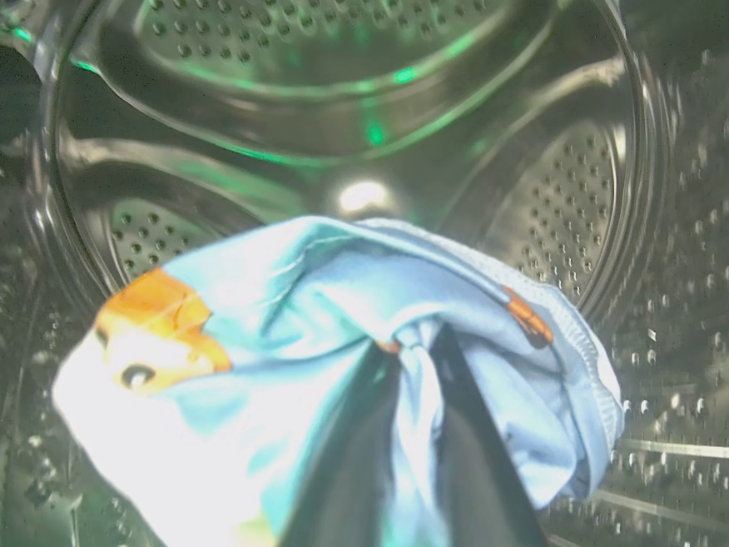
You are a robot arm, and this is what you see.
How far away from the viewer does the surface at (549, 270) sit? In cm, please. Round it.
36

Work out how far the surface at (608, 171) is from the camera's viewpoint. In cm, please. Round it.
33

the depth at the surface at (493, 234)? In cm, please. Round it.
35

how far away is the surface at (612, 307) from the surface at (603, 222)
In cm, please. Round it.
8

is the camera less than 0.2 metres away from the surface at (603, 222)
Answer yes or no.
no

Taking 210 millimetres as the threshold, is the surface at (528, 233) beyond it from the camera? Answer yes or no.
yes

